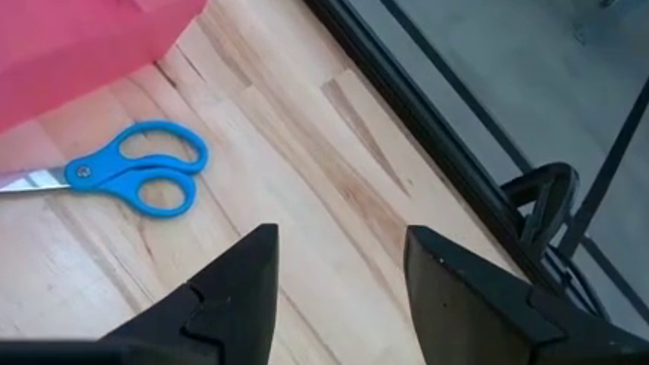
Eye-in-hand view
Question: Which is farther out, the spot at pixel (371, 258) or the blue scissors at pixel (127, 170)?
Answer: The spot at pixel (371, 258) is further away.

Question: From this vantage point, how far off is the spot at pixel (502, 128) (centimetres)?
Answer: It's 204.0 centimetres away.

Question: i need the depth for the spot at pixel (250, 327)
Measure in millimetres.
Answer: Estimated at 76 millimetres.

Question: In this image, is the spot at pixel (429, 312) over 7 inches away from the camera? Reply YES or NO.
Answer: NO.

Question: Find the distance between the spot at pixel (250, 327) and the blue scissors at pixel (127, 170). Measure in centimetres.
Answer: My estimate is 20.8 centimetres.

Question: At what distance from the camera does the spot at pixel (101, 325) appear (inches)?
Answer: Roughly 9.0 inches from the viewpoint.

